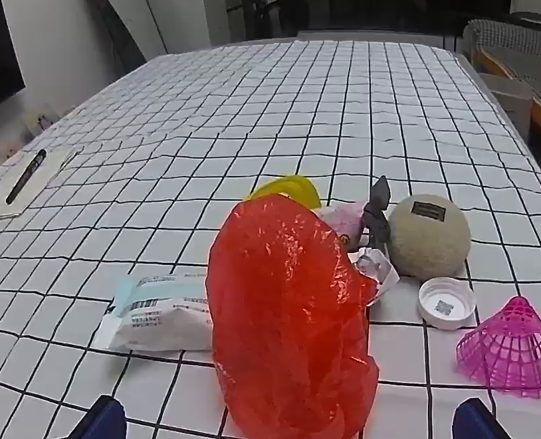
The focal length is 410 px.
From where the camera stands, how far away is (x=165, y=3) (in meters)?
2.17

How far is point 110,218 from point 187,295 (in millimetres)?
203

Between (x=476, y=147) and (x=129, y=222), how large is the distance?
40.9cm

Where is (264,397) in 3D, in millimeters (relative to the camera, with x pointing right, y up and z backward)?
(-3, -80, -173)

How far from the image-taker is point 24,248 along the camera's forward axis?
1.280ft

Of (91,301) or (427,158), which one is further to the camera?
(427,158)

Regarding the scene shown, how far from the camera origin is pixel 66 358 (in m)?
0.26

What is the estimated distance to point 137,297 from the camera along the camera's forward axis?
0.25m

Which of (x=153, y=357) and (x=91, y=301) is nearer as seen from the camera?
(x=153, y=357)

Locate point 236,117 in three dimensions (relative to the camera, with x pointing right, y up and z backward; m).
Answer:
(-0.050, 0.151, -0.590)

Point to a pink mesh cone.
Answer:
(512, 349)

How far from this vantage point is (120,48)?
7.009 ft

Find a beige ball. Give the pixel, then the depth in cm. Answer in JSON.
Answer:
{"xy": [430, 236], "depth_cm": 27.0}

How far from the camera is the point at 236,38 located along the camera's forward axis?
2.87 metres

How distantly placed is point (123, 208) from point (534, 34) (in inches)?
116.57

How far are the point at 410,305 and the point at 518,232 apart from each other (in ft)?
0.47

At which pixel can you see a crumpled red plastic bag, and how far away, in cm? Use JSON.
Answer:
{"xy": [290, 325], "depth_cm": 15.8}

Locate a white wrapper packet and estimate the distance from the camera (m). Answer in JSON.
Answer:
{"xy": [156, 309], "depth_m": 0.239}

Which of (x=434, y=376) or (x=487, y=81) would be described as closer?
(x=434, y=376)

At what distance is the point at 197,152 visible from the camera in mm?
504

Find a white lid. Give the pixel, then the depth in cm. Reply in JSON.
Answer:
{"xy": [446, 302], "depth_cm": 26.3}

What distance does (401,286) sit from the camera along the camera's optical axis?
282 millimetres
